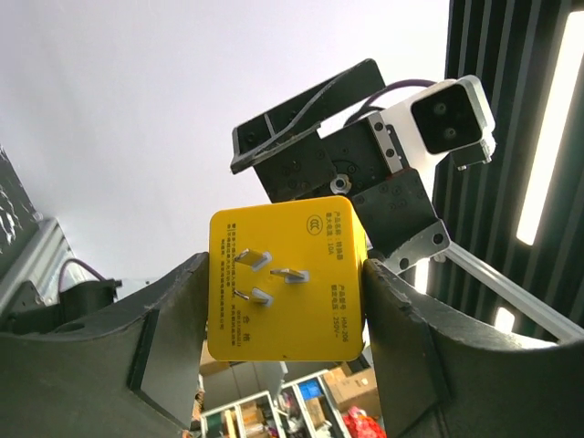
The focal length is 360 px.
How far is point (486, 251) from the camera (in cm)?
274.4
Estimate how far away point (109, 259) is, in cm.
81.6
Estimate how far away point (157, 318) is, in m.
0.084
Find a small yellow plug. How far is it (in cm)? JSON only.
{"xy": [286, 259], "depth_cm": 13.0}
